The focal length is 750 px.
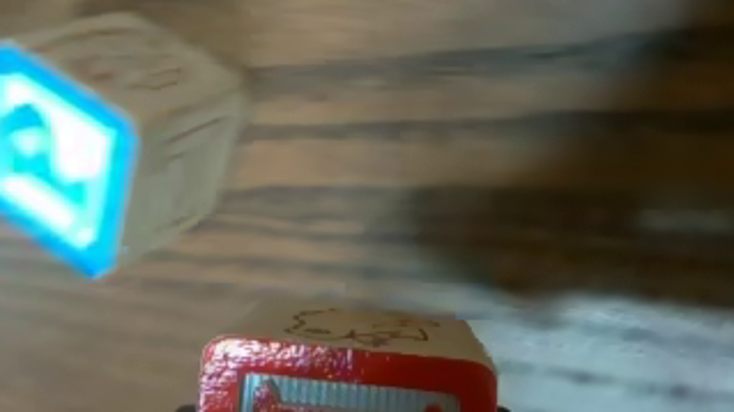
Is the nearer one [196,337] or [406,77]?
[406,77]

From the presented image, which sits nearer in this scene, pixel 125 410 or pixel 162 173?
pixel 162 173

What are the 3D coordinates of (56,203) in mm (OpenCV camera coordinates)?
(-49, 0, 115)

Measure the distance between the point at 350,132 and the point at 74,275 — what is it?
0.09 m

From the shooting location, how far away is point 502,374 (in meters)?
0.13

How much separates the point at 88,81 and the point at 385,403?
66 millimetres

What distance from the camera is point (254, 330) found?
0.08 metres

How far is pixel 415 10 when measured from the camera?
11.0 cm

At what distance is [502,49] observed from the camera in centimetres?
10.6

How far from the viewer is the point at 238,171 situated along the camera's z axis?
13.7cm

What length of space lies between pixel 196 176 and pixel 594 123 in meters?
0.06

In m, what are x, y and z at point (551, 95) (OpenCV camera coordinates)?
(0.026, -0.016, 0.106)

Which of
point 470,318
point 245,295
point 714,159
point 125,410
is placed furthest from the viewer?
point 125,410

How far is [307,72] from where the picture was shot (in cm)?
12.2

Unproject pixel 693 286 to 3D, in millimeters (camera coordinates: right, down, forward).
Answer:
(46, 11, 107)

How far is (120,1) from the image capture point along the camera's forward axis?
0.442 ft

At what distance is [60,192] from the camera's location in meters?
0.11

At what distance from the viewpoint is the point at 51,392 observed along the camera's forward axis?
0.627ft

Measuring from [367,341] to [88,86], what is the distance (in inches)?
2.27

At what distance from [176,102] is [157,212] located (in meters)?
0.02

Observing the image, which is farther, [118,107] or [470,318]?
[470,318]

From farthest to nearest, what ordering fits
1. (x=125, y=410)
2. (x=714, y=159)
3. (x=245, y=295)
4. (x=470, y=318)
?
(x=125, y=410) > (x=245, y=295) > (x=470, y=318) > (x=714, y=159)

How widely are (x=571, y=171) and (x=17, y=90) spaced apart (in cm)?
8.3
